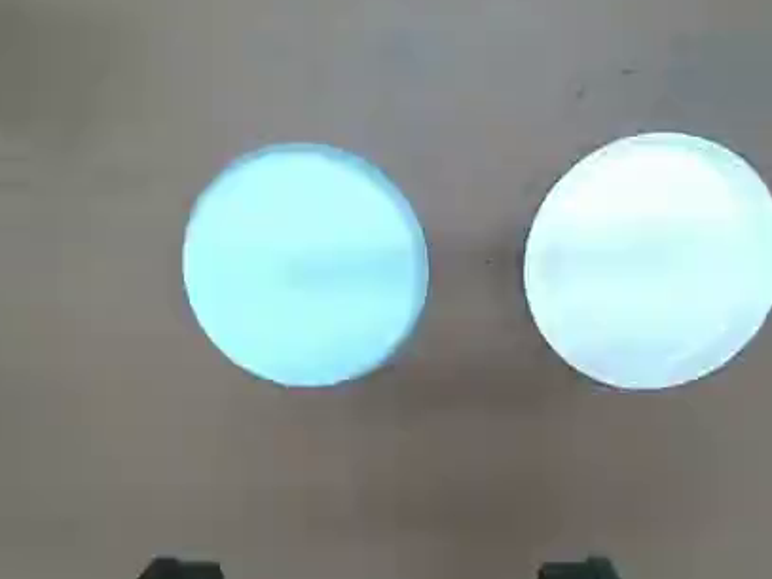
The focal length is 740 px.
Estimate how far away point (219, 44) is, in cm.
50.3
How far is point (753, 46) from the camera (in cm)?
49.9
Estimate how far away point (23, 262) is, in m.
0.547
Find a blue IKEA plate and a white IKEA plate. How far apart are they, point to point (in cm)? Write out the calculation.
Blue IKEA plate: pixel (308, 262), depth ≈ 51.4 cm
White IKEA plate: pixel (655, 262), depth ≈ 52.2 cm
Offset in the image plane ≈ 24.6 cm
Depth offset = 52.2 − 51.4 = 0.8 cm
Distance = √(offset in the image plane² + depth offset²) = √(24.6² + 0.8²) = 24.6 cm
